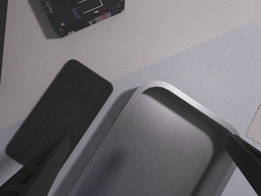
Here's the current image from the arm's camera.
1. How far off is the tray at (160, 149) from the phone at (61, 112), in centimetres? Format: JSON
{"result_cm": 13.4}
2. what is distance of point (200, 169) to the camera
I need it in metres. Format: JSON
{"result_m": 0.202}
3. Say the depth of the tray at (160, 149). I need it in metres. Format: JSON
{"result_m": 0.199}
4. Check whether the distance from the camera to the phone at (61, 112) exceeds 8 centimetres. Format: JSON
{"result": true}
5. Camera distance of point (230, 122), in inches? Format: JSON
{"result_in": 8.3}
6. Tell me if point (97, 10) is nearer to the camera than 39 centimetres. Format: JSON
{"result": true}
